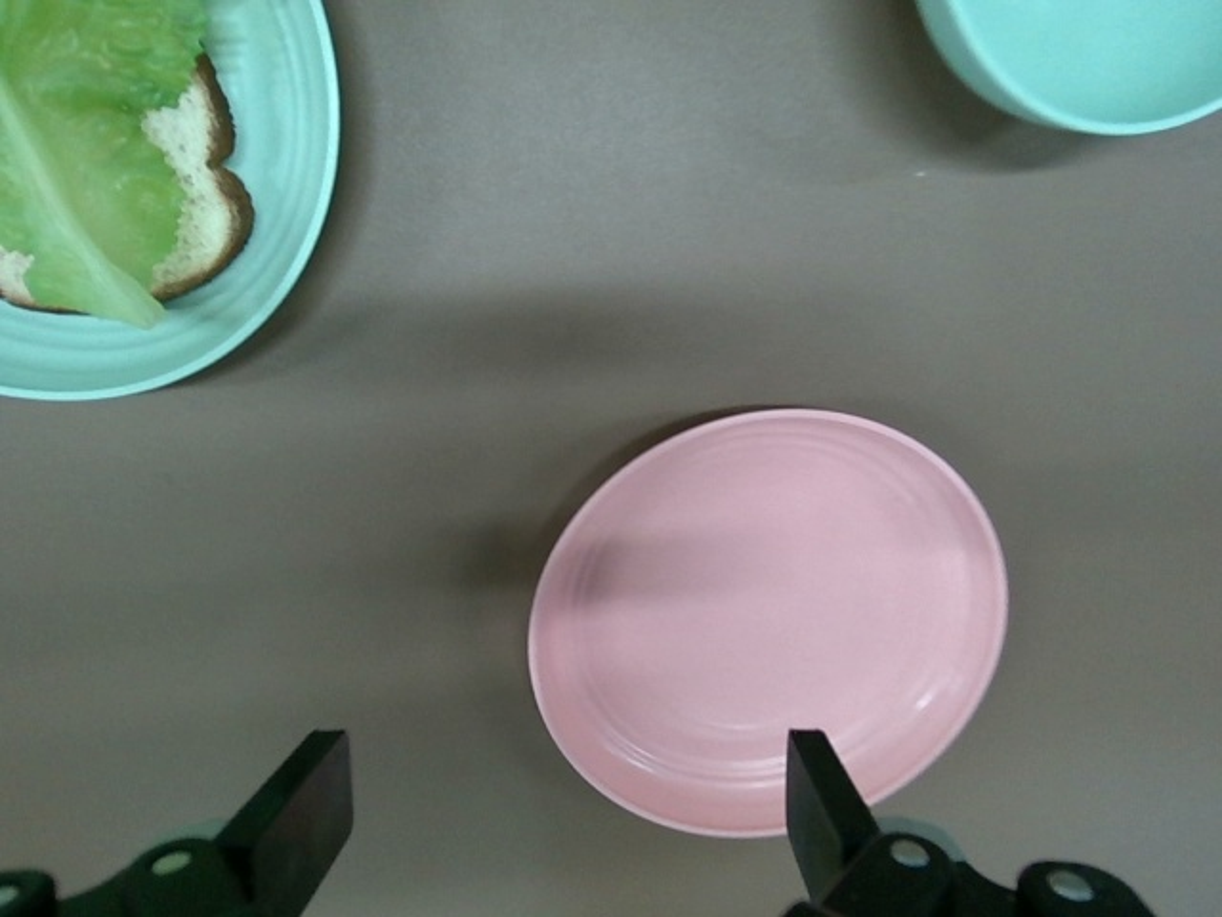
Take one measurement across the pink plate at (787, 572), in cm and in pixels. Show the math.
Actual size: about 19.7 cm
Edge pixels: (537, 696), (998, 545)
Size in the image = sqrt((998 - 537)^2 + (696 - 545)^2) = 485 px
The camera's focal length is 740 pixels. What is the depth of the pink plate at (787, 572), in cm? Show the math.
Depth = focal length * actual size / size in the image = 740 * 19.7 / 485 = 30.1 cm
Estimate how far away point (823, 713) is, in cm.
33.8
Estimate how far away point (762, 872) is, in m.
0.369
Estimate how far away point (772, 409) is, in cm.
29.8
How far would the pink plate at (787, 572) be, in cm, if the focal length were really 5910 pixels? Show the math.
Depth = focal length * actual size / size in the image = 5910 * 19.7 / 485 = 240.1 cm
